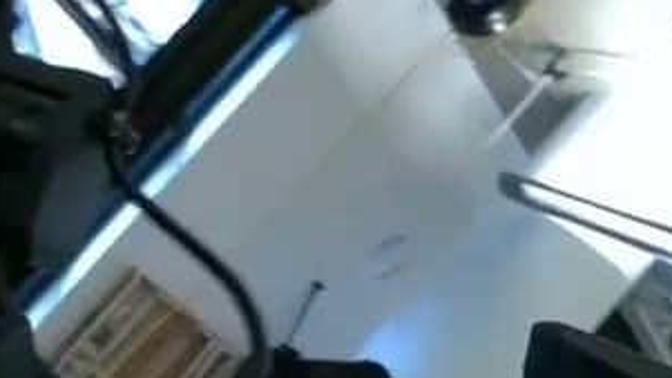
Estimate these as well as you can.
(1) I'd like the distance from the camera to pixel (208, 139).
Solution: 126.4 in
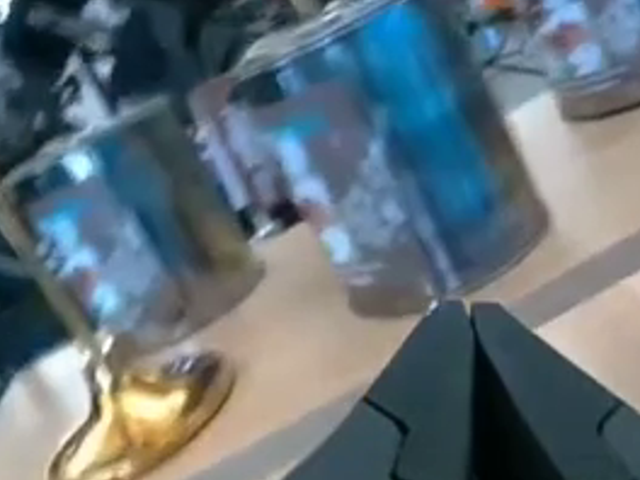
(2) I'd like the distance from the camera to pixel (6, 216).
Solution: 10.1 in
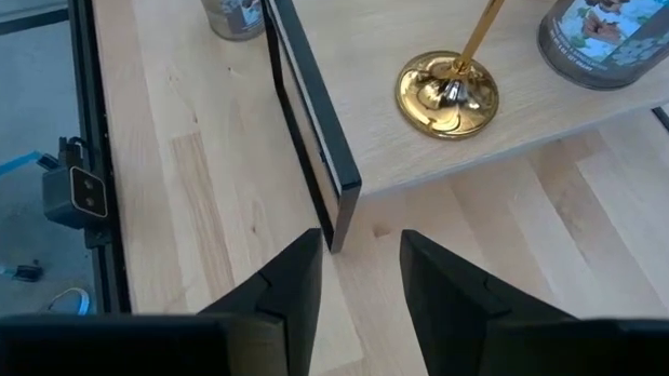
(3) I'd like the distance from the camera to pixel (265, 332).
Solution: 1.9 in
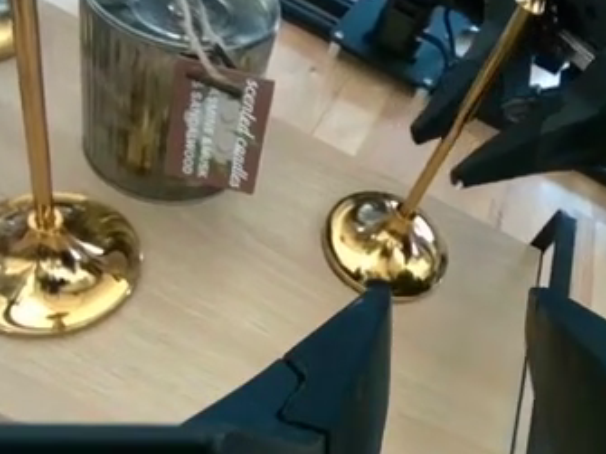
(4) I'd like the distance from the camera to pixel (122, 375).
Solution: 9.5 in
